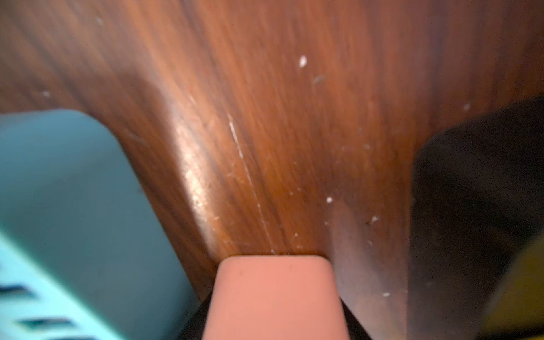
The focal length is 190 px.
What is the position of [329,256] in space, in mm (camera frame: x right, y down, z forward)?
(23, 33, 78)

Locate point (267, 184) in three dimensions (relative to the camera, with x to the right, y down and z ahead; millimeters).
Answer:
(-2, 5, 62)

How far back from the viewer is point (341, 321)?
6.2cm

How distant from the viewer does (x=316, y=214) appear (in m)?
0.067

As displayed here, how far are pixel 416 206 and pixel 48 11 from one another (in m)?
0.108

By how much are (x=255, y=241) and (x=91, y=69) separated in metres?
0.066

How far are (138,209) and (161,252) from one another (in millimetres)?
18

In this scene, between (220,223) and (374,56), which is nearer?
(374,56)

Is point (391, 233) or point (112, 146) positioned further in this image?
point (391, 233)

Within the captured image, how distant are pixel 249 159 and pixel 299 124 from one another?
0.056 ft

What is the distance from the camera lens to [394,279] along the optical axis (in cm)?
9.2

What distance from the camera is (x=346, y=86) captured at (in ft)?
0.159

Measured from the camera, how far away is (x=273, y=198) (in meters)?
0.064

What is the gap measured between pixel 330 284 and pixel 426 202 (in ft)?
0.135

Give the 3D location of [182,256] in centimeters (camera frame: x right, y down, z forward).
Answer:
(-3.5, 3.2, 7.5)

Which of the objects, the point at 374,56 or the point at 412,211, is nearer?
the point at 374,56

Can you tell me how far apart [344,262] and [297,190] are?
42 millimetres

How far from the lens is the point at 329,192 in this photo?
0.064 meters

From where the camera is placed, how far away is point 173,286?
0.231 feet

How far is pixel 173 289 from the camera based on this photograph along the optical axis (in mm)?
70

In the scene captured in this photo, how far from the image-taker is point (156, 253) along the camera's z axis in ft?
0.203
